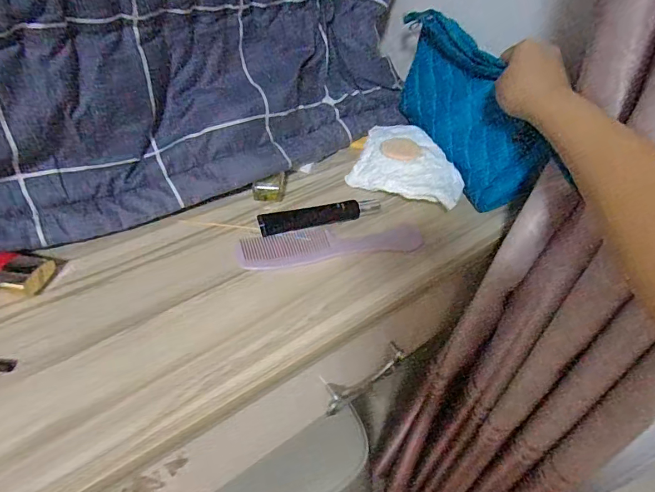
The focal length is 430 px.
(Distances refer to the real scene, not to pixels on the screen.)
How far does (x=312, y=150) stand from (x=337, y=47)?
6.11 inches

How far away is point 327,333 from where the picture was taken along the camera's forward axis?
1.278 ft

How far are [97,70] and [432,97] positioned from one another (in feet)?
1.33

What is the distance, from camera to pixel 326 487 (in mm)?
654

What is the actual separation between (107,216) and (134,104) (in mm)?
118

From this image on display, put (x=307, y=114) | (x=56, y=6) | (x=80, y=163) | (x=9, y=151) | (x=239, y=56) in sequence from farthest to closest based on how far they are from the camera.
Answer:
(x=307, y=114) > (x=239, y=56) > (x=80, y=163) > (x=9, y=151) > (x=56, y=6)

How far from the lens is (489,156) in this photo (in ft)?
1.68

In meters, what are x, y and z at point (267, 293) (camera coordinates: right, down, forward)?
(-0.057, 0.045, 0.403)

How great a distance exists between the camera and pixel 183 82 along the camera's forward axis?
0.47m

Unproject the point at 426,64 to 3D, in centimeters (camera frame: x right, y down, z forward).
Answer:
(13.6, -24.8, 58.5)

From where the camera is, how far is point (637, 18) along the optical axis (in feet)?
1.10

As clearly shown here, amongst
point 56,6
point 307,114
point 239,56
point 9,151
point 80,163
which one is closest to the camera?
point 56,6

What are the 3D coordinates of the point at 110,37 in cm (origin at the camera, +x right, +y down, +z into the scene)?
(-19.6, -18.9, 38.5)

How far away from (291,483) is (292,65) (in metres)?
0.59

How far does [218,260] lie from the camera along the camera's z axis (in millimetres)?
435

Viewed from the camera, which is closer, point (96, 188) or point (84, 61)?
point (84, 61)

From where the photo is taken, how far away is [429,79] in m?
0.58

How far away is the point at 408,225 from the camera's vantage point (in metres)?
0.52

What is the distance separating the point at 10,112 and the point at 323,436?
0.56 meters

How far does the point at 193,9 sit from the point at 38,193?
245 mm

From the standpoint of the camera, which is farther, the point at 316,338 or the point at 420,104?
the point at 420,104

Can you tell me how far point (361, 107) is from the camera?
630 millimetres

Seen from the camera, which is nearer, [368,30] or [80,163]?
[80,163]
